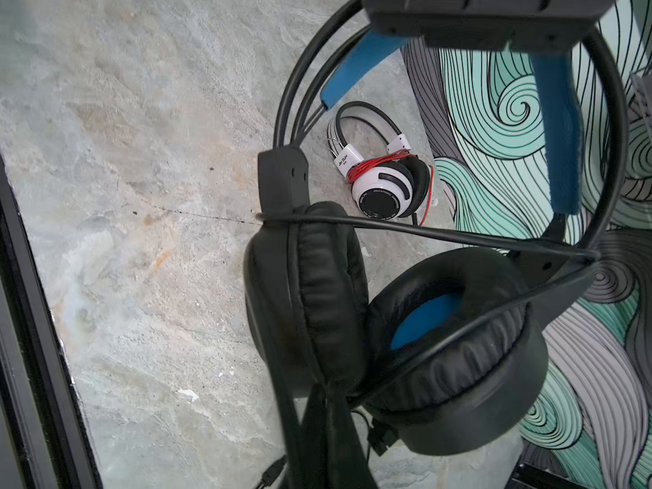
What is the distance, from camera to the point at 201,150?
355mm

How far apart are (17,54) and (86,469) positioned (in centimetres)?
37.7

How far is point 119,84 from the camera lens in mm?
315

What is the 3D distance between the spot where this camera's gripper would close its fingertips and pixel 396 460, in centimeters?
46.2

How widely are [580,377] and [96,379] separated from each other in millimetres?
814

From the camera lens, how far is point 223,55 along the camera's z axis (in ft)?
1.30

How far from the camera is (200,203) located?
1.130 feet

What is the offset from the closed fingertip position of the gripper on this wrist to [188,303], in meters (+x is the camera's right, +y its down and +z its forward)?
(-0.158, 0.015, 0.223)

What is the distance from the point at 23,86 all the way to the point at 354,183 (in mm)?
398

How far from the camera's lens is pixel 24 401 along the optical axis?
0.776ft

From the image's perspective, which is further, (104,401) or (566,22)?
(104,401)

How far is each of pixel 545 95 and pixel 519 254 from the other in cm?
8.2

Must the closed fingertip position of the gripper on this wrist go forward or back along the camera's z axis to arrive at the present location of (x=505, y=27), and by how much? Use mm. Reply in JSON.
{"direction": "back", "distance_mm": 17}

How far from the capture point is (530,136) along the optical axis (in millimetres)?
543

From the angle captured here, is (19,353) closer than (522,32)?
No

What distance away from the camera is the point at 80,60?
0.30 metres

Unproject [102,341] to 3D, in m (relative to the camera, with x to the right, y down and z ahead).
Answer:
(-0.220, 0.089, 0.271)

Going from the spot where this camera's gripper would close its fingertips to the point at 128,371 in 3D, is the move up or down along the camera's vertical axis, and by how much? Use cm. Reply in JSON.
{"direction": "down", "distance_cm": 7.1}

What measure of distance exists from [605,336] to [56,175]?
0.87 metres

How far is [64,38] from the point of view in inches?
11.52

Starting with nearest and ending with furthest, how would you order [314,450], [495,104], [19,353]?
[314,450], [19,353], [495,104]

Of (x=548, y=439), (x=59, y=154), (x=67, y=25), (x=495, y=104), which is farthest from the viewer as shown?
(x=548, y=439)

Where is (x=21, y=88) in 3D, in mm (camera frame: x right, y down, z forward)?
(-298, -143, 267)

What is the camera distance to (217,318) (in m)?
0.33

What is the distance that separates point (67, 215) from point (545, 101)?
0.39 metres

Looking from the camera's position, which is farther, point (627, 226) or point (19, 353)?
point (627, 226)

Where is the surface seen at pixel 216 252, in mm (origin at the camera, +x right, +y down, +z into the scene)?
(-137, 9, 346)
